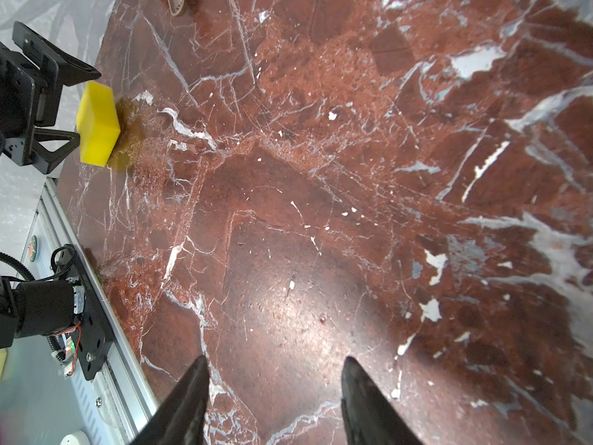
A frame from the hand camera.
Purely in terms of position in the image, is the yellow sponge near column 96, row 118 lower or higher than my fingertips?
Higher

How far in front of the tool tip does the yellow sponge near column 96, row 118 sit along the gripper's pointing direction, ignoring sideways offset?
0.291 m

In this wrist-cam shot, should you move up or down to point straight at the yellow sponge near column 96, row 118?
Up

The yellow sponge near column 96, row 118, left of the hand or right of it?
Left

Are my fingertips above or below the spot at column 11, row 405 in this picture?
Above

